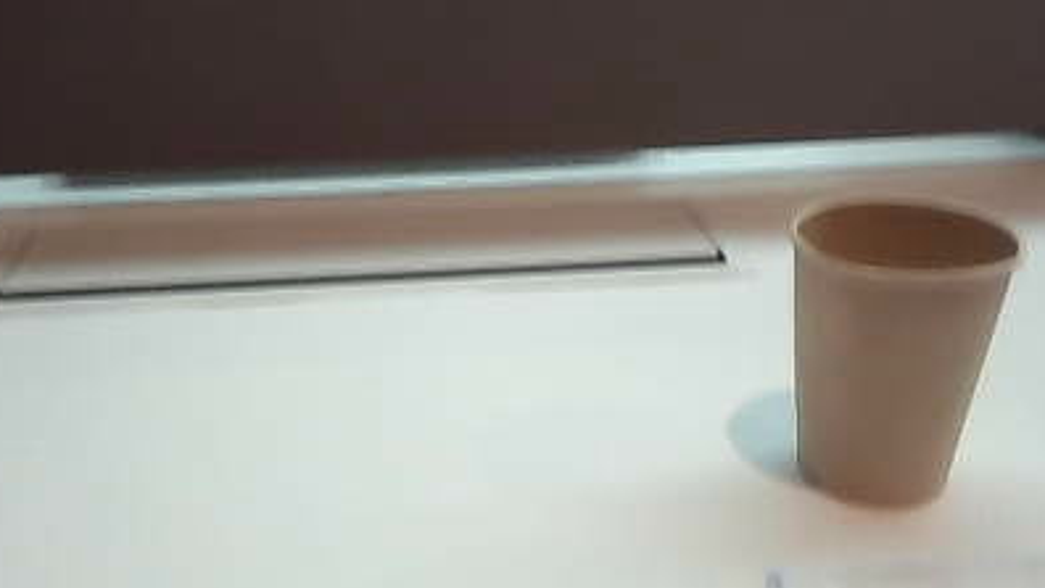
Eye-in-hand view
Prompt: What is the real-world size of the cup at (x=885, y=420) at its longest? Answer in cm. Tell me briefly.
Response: My estimate is 10.9 centimeters.

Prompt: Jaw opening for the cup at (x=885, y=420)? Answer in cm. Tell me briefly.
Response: 6.1 centimeters wide.

